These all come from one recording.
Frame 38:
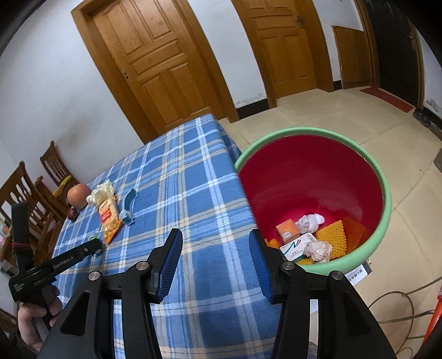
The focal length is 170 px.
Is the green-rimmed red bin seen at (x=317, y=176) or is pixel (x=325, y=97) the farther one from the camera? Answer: Between the green-rimmed red bin seen at (x=317, y=176) and pixel (x=325, y=97), the greater distance from the camera belongs to pixel (x=325, y=97).
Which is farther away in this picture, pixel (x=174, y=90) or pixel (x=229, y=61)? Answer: As for pixel (x=174, y=90) and pixel (x=229, y=61), the farther away is pixel (x=174, y=90).
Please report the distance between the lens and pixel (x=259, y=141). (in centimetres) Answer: The estimated depth of pixel (x=259, y=141) from the camera is 27.8 cm.
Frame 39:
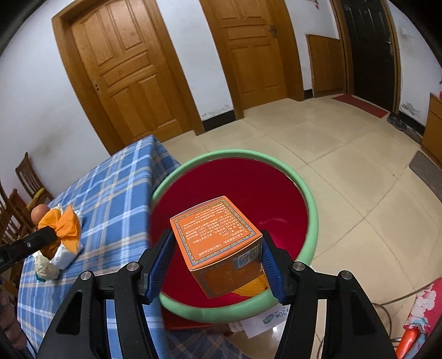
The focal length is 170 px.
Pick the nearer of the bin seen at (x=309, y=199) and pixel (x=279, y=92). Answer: Between the bin seen at (x=309, y=199) and pixel (x=279, y=92), the lens is nearest to the bin seen at (x=309, y=199).
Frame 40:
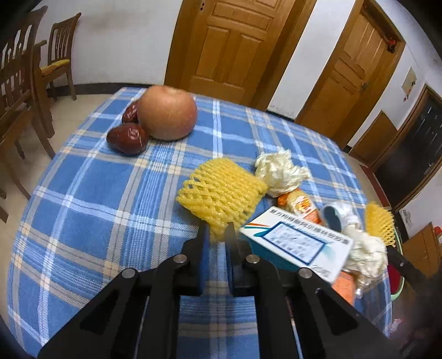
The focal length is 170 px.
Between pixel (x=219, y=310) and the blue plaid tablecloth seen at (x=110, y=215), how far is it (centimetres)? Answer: The direct distance between the blue plaid tablecloth seen at (x=110, y=215) and pixel (x=219, y=310) works out to 12.1 cm.
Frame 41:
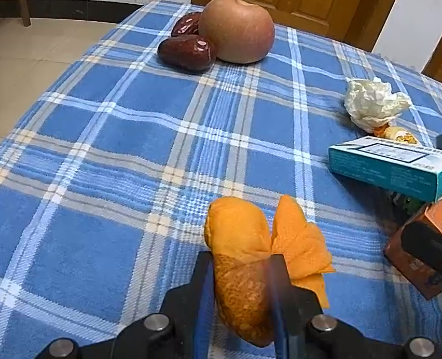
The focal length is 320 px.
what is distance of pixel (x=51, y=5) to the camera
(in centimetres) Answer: Seen from the camera, pixel (x=51, y=5) lies at a depth of 145.5 cm.
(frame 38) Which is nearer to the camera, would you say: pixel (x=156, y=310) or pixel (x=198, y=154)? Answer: The nearer to the camera, of pixel (x=156, y=310) and pixel (x=198, y=154), is pixel (x=156, y=310).
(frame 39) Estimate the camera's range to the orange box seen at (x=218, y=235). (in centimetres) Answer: The orange box seen at (x=218, y=235) is at a depth of 9.5 cm.
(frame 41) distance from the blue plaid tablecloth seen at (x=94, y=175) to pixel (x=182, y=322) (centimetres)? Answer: The Euclidean distance from the blue plaid tablecloth seen at (x=94, y=175) to pixel (x=182, y=322) measures 13.4 cm.
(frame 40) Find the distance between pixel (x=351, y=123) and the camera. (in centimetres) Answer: Seen from the camera, pixel (x=351, y=123) lies at a depth of 162.1 cm.
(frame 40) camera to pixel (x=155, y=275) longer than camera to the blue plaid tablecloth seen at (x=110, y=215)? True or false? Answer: false
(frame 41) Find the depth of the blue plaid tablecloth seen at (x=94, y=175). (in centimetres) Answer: Measured from the camera, the blue plaid tablecloth seen at (x=94, y=175) is 18.6 cm away.
